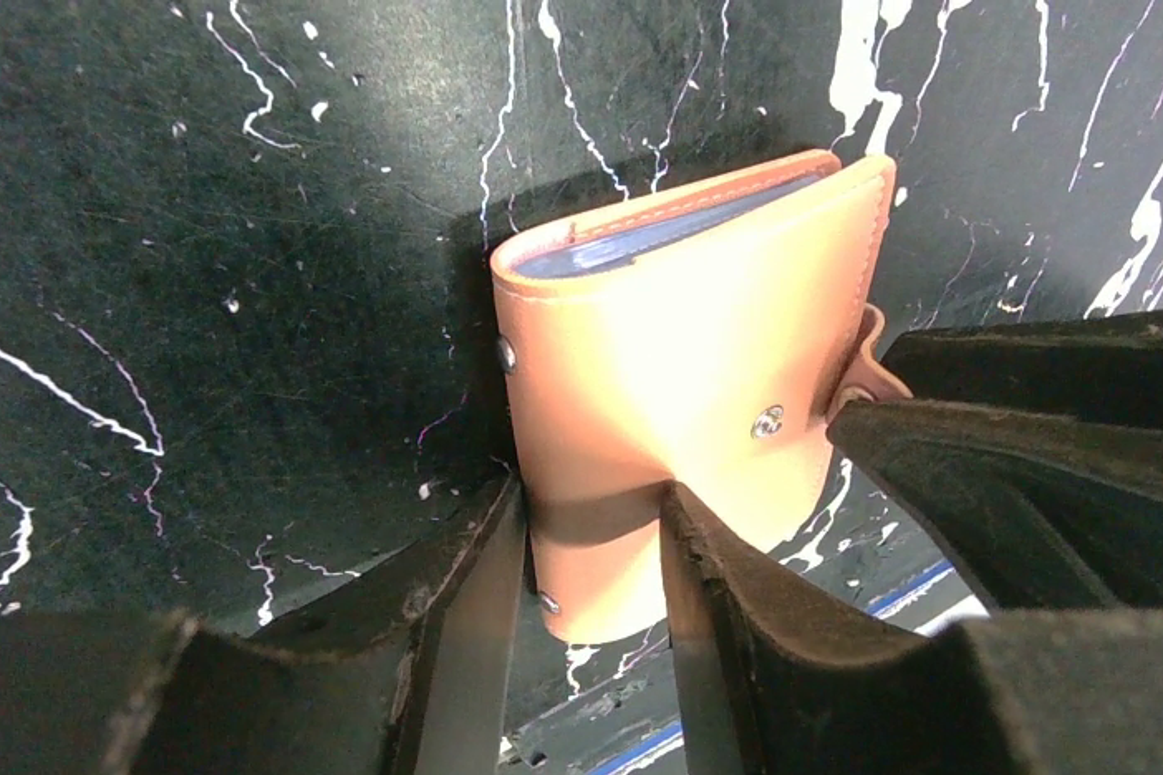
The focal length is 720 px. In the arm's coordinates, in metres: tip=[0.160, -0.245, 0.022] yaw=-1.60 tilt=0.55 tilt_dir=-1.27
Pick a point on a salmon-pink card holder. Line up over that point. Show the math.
Salmon-pink card holder: at (678, 356)
Where the gripper would land: (587, 489)
Gap right in the image ~ 0.013 m
Gap up in the image ~ 0.036 m
Image right, in the arm's axes = (cos(yaw), sin(yaw)) = (cos(-1.60), sin(-1.60)) = (-0.029, -1.000)
Image up, in the arm's axes = (-sin(yaw), cos(yaw)) = (1.000, -0.029)
Move = gap right * image right + gap up * image up = 0.013 * (-0.029, -1.000) + 0.036 * (1.000, -0.029) = (0.036, -0.014) m
Goal = tip + move = (0.160, -0.245) + (0.036, -0.014) = (0.196, -0.259) m
Distance to move = sqrt(0.036**2 + (-0.014)**2) = 0.039 m
Already lined up (within 0.02 m)? 0.039 >= 0.02, so no
